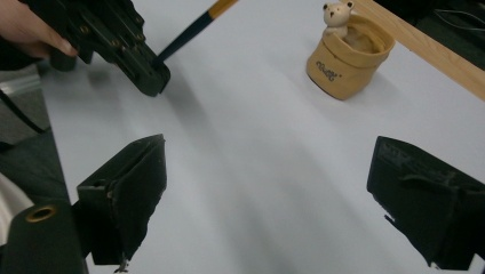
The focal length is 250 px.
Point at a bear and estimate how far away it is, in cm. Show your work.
Position in the image: (341, 14)
Endpoints: (324, 20), (348, 19)
Span in the image = √((348 - 324)² + (20 - 19)²) = 24 px
True span ≈ 2.5 cm
Depth = focal length · true span / span in the image = 250 · 2.5 / 24 = 26.0 cm
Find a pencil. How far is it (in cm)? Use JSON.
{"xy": [199, 26], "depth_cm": 16.2}
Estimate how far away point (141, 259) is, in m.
0.218
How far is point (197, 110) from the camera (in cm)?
30.9
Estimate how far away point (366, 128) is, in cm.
30.4
